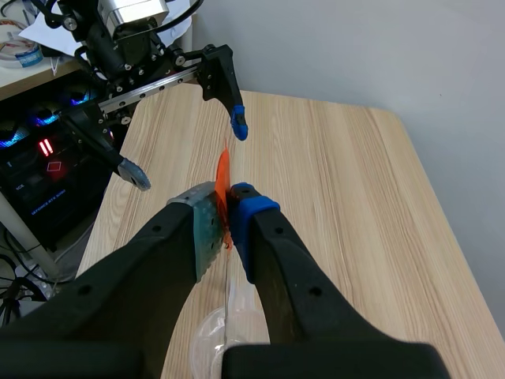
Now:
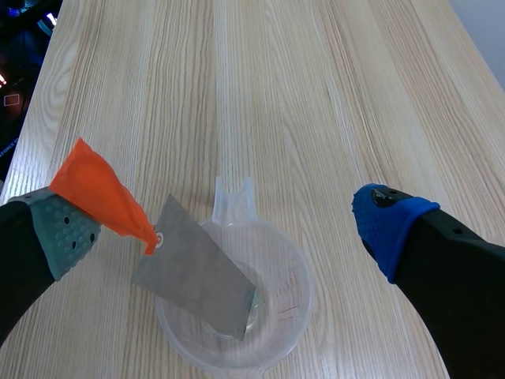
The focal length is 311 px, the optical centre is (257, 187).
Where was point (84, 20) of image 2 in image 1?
[143, 139]
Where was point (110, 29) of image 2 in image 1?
[161, 148]
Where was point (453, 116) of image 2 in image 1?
[405, 234]
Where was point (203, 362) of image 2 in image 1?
out of view
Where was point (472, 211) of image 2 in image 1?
[412, 311]
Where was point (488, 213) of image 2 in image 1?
[425, 314]
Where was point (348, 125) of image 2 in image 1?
[326, 237]
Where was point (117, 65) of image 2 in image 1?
[165, 176]
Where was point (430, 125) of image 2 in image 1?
[387, 241]
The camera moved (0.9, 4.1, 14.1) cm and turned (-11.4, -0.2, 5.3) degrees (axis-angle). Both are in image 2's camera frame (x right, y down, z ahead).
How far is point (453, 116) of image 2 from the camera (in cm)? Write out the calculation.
Same point in image 1: (405, 234)
Lens distortion: small
Corrected for the turn = (405, 234) rotated by (11.4, 0.2, -5.3) degrees = (406, 158)
Shift in x = 406 - 453 = -47 px
Pixels from centre = 406 - 257 = 149 px
Depth = (focal length * move right - pixels from centre * move ahead) / shift = (311 * 0.9 - 149 * 14.1) / (-47) = (279.9 - 2100.9) / (-47) = -1821 / (-47) = 38.7 cm
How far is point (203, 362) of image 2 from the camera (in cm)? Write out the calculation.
Same point in image 1: out of view, so can't triangulate
Depth ~ 16.3 cm
